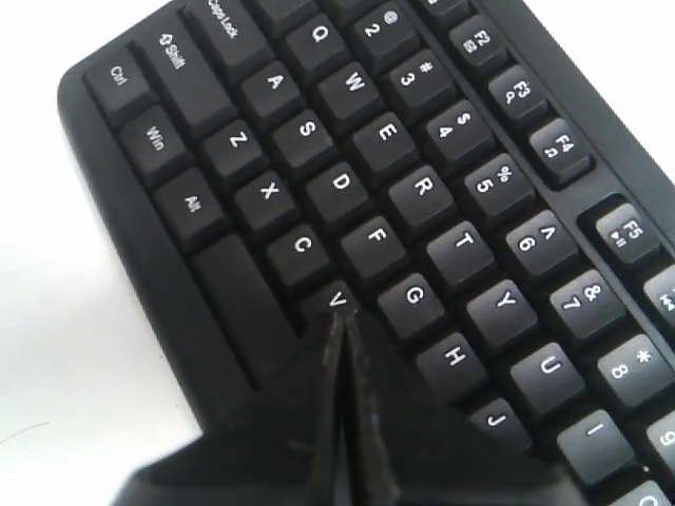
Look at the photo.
Along where the gripper points, the separation between its tips and the keyboard at (422, 189) is 39 mm.
The TCP must translate sideways to align with the keyboard at (422, 189), by 23 mm to the right.
The gripper-frame vertical offset from the gripper line to the keyboard at (422, 189) comes out to 34 mm up.
